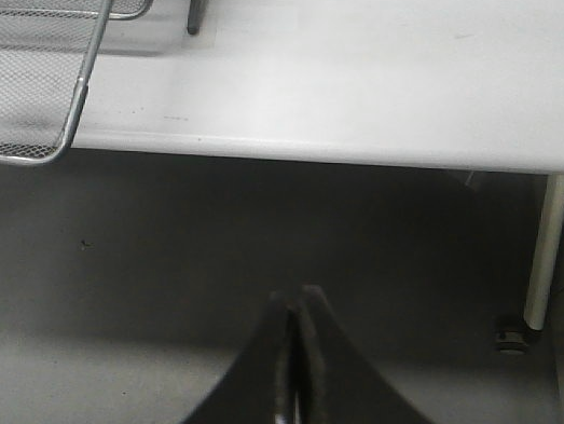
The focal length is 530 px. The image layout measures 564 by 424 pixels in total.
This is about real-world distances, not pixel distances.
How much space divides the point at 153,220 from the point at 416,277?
56.9 centimetres

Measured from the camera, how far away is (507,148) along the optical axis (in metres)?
0.43

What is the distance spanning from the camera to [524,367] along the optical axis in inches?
39.24

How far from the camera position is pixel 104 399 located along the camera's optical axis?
1.03 metres

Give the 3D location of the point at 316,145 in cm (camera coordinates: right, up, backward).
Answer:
(2.9, 5.5, -43.7)

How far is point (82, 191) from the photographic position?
120.1 centimetres

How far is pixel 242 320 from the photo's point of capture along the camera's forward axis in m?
1.07

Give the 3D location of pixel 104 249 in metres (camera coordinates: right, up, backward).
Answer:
(-0.378, -0.080, -1.145)

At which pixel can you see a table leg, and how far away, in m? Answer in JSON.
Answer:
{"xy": [544, 254], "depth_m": 0.803}

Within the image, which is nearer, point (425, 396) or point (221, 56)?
point (221, 56)

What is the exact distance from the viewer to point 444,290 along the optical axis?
3.481ft

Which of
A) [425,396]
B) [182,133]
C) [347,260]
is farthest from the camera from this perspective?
[347,260]

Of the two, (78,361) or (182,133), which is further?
(78,361)

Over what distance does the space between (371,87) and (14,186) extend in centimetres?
101.8

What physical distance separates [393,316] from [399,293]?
0.05 meters

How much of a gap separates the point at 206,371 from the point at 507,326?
584 mm

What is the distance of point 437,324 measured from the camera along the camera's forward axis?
1.04m

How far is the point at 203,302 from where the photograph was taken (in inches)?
43.01
